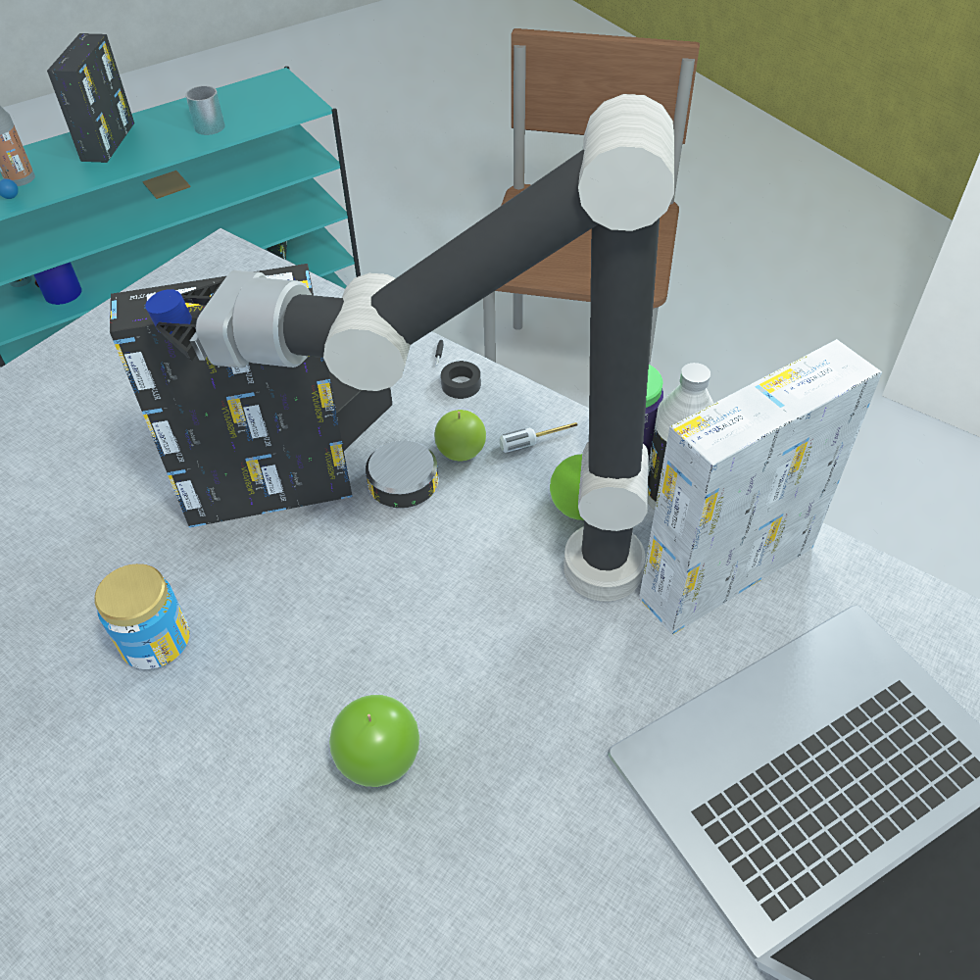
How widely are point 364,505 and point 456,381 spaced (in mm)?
237

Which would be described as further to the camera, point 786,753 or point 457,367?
point 457,367

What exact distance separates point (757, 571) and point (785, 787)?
237mm

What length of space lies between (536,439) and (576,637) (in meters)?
0.28

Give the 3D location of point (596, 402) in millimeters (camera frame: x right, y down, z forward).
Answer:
(95, -78, 852)

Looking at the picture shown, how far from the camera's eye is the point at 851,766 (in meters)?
0.90

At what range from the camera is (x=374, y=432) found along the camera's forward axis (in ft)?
3.99

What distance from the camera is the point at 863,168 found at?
10.894ft

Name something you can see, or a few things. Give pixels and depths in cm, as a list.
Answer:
- screwdriver (525,438): 117.7 cm

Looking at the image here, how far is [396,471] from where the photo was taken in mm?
1124

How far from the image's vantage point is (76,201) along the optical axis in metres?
2.24

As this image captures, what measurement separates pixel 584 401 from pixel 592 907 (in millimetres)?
1867

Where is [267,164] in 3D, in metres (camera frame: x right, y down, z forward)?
(-0.544, -0.795, 2.338)

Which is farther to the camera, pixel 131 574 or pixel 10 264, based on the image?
pixel 10 264

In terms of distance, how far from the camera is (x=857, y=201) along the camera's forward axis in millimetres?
3195

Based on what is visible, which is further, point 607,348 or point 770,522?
point 770,522

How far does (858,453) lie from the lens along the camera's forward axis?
245.4cm

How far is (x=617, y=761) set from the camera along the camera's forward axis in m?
0.91
